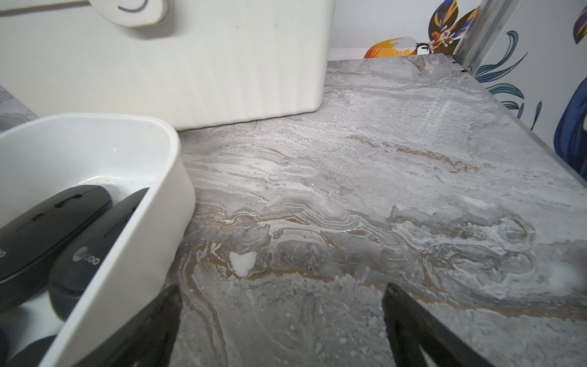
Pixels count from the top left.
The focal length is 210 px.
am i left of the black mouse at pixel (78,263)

no

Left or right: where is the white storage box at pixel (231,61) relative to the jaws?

For the white storage box at pixel (231,61), it's left.

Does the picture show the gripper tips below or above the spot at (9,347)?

The gripper tips appear above the spot at (9,347) in the picture.

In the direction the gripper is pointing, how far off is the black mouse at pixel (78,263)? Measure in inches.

About 1.0 in.

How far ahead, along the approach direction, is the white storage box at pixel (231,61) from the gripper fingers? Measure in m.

Estimated 0.159 m.

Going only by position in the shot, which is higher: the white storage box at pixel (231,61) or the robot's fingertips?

In the shot, the white storage box at pixel (231,61) appears higher than the robot's fingertips.

